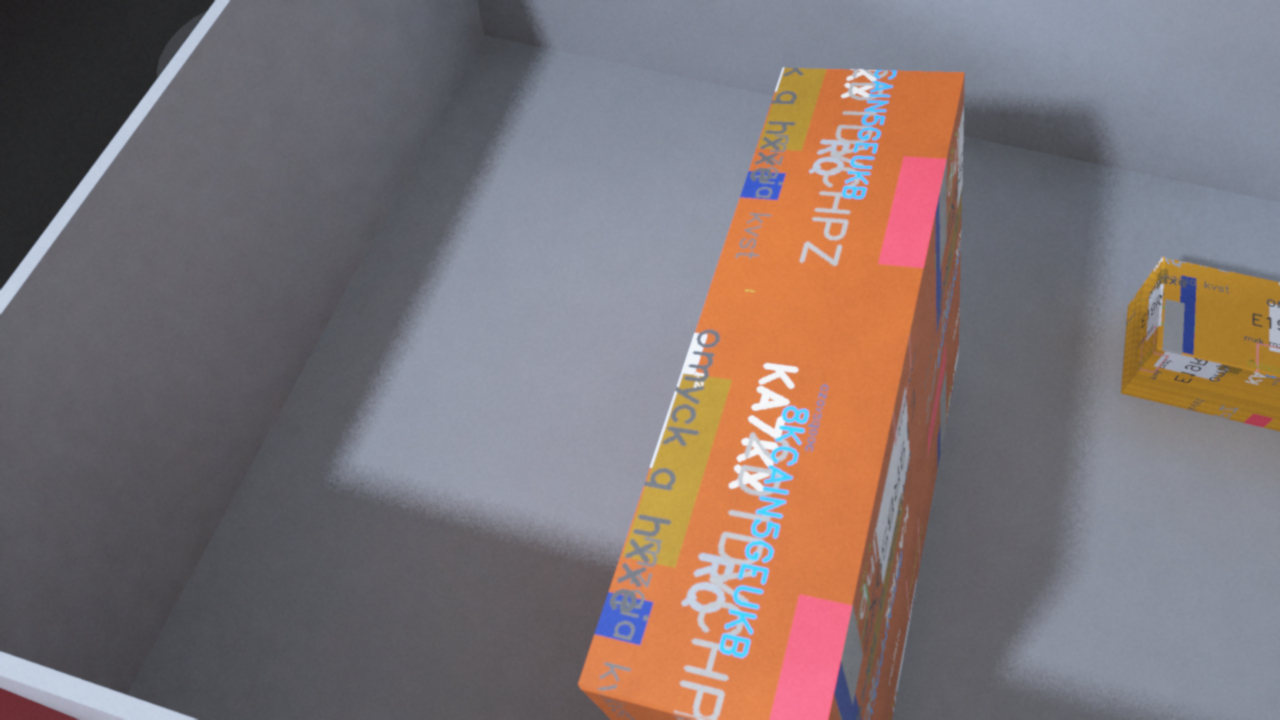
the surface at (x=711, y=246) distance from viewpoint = 51 centimeters
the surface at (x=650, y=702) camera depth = 24 centimeters
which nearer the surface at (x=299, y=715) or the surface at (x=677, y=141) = the surface at (x=299, y=715)
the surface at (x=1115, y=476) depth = 44 centimeters
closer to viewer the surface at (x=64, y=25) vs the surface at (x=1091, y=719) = the surface at (x=1091, y=719)
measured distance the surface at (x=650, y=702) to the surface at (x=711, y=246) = 30 centimeters
